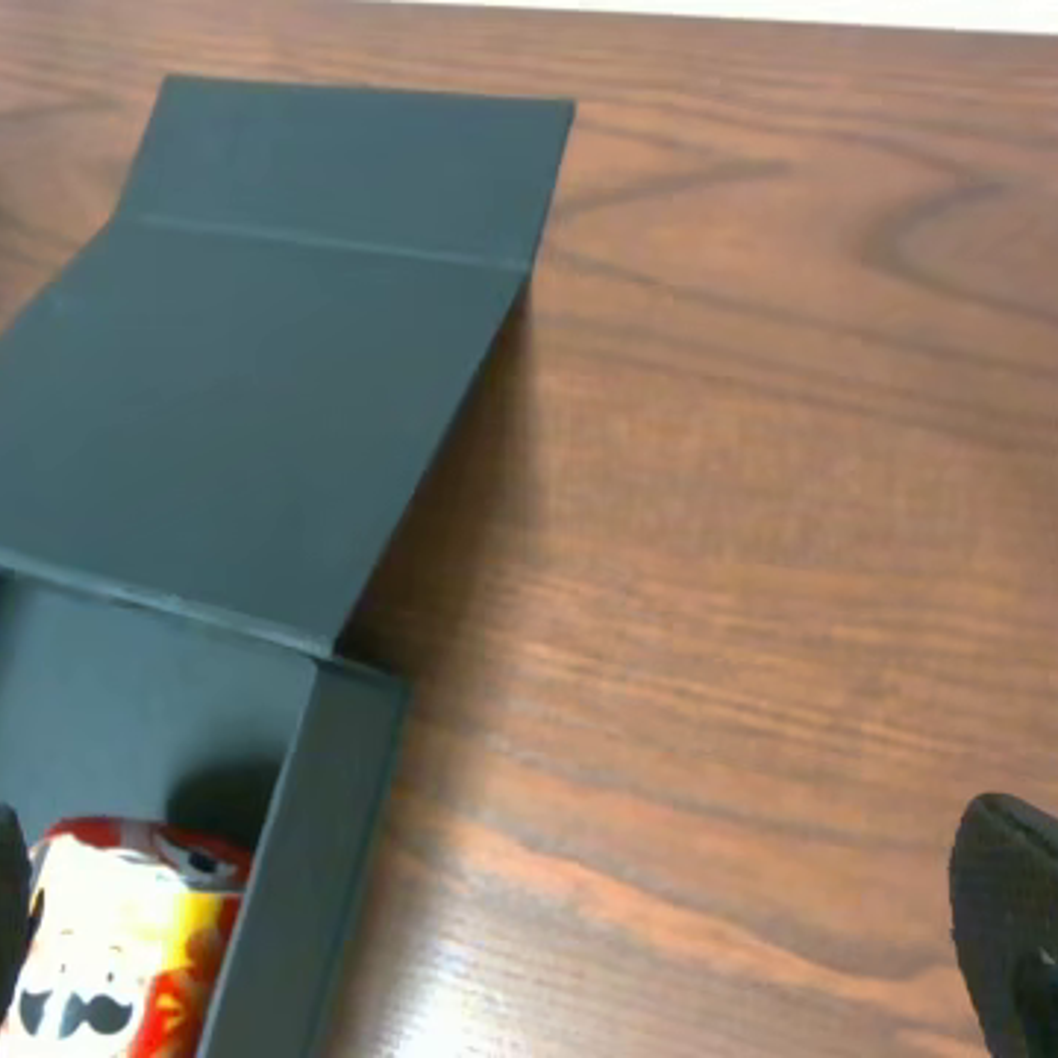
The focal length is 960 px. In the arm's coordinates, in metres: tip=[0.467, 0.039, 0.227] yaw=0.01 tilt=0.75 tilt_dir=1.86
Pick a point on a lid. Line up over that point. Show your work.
Lid: at (168, 456)
Spot straight below the gripper: (656, 826)
Offset right in the picture: about -0.156 m
Offset up in the picture: about 0.120 m
Picture right, in the arm's axes = (cos(yaw), sin(yaw)) = (cos(0.01), sin(0.01)) = (1.000, 0.010)
Picture up, in the arm's axes = (-sin(yaw), cos(yaw)) = (-0.010, 1.000)
Move = offset right * picture right + offset up * picture up = -0.156 * (1.000, 0.010) + 0.120 * (-0.010, 1.000) = (-0.157, 0.118) m
Goal = tip + move = (0.467, 0.039) + (-0.157, 0.118) = (0.310, 0.157) m
Distance to move = sqrt((-0.157)^2 + 0.118^2) = 0.196 m
Lined up to begin with (within 0.02 m)? 0.196 >= 0.02, so no
